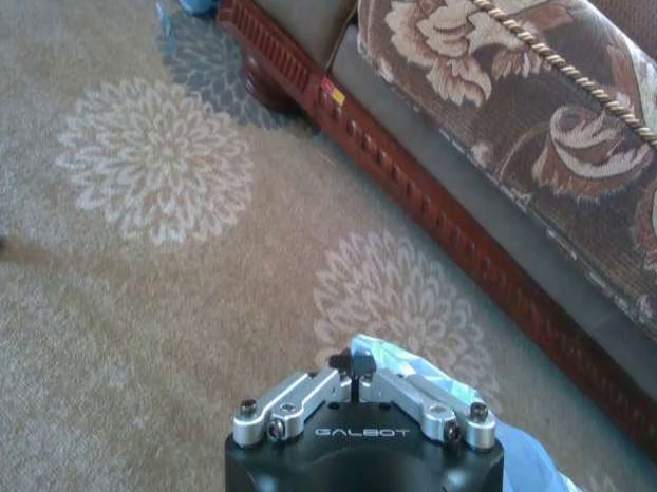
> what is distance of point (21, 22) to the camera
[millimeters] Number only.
645
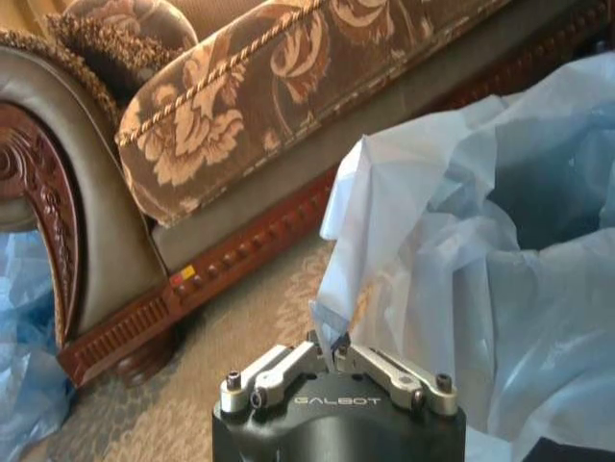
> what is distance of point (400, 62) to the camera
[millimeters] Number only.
693
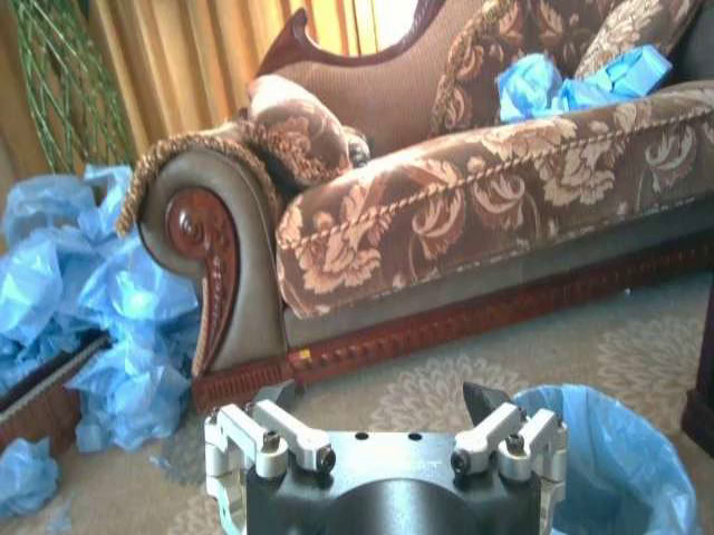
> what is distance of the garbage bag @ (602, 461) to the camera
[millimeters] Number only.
519
